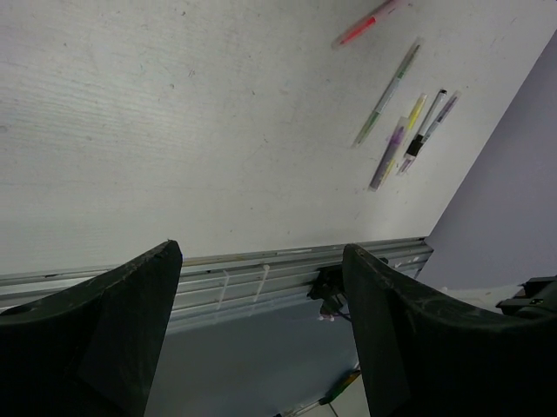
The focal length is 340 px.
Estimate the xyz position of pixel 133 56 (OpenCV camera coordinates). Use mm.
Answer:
(-105, -118, 258)

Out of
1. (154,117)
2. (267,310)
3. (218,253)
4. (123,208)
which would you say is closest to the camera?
(154,117)

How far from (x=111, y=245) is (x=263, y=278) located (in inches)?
9.40

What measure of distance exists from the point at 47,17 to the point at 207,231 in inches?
9.60

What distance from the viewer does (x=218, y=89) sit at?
31.1 centimetres

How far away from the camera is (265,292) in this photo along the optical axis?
1.765 feet

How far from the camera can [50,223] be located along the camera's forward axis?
29.1 centimetres

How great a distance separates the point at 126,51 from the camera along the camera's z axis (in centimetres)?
25.4

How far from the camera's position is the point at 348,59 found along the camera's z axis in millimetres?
376

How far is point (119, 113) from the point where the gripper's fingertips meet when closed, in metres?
0.197

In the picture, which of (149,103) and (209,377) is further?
(209,377)

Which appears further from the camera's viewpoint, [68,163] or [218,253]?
[218,253]

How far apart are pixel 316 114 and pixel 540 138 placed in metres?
0.540

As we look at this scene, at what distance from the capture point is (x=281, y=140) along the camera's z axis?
1.267 ft

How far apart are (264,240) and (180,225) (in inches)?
5.13

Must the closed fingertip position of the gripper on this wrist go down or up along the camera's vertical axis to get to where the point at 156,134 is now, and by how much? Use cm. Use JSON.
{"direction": "up", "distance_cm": 8.6}

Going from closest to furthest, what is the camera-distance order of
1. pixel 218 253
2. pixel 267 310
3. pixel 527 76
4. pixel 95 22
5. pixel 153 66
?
pixel 95 22
pixel 153 66
pixel 218 253
pixel 267 310
pixel 527 76

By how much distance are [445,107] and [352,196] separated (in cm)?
20.6

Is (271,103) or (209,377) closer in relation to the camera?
(271,103)

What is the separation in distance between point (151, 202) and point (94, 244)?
66 mm

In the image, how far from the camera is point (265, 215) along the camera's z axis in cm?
43.9

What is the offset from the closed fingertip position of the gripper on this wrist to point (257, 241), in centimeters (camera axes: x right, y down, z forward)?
(-1.4, 2.3, 30.9)

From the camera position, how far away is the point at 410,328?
0.076 m

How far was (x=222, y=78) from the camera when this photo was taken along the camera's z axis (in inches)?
12.09

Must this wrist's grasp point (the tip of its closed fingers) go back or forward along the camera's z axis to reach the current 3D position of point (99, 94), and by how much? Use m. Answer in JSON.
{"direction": "forward", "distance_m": 0.109}

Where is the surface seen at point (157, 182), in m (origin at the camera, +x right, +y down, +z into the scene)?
(-0.110, -0.028, 0.328)

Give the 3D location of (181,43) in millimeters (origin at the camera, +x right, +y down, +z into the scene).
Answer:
(-73, -136, 272)
